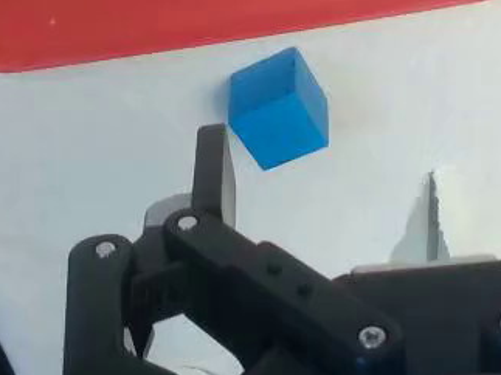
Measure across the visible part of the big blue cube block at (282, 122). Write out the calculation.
Real size: about 6.6 cm
Opposite edges: (257, 64), (298, 156)
Size in pixels = sqrt((298 - 257)^2 + (156 - 64)^2) = 101 px
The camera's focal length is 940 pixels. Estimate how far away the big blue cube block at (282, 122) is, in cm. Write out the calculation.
Distance = focal length * real size / size in pixels = 940 * 6.6 / 101 = 61.4 cm
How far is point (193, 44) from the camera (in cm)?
59.2
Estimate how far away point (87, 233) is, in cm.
74.6
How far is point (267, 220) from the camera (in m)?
0.728
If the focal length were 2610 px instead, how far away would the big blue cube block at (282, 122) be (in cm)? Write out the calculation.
Distance = focal length * real size / size in pixels = 2610 * 6.6 / 101 = 170.6 cm
